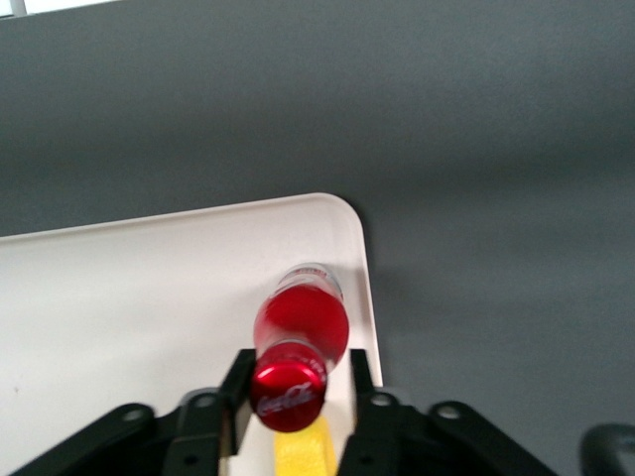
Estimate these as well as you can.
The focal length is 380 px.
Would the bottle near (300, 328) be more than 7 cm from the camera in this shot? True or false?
True
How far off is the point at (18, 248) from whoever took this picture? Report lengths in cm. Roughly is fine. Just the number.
31
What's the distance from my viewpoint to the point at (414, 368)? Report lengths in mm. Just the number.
313
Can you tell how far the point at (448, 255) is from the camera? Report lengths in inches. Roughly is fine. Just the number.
12
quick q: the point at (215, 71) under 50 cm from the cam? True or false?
True
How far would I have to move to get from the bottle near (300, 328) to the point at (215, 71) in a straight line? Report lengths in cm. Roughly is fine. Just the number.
24
